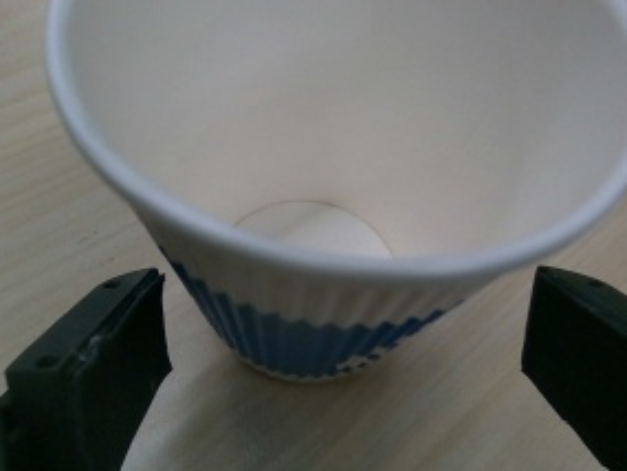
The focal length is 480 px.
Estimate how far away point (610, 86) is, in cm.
6.9
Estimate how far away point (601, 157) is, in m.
0.065
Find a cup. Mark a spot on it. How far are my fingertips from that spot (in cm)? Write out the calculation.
Where the fingertips would meet: pixel (340, 296), depth ≈ 11.4 cm
Cup: pixel (304, 181), depth ≈ 14.8 cm
Ahead = object depth - fingertip depth = 14.8 - 11.4 = 3.4 cm
Right of the fingertips ≈ -0.8 cm
Down from the fingertips ≈ -3.3 cm
Distance = √(ahead² + right² + down²) = √(3.4² + (-0.8)² + (-3.3)²) = 4.8 cm
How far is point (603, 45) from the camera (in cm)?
7.2
